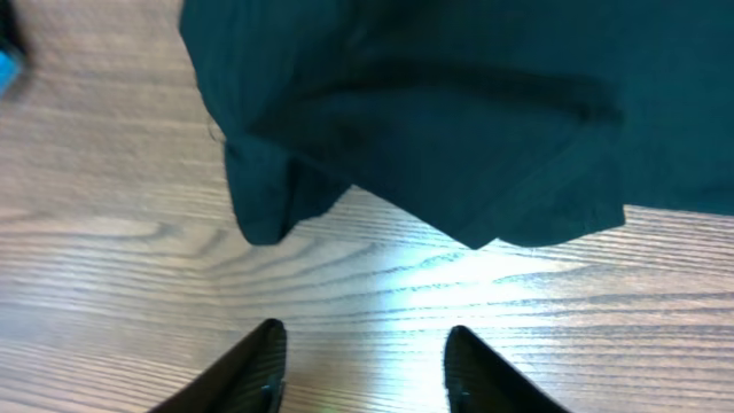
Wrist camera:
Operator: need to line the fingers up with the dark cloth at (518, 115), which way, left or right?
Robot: right
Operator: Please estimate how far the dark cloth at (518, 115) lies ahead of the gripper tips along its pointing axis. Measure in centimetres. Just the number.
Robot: 10.8
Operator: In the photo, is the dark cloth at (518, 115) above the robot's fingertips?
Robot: yes
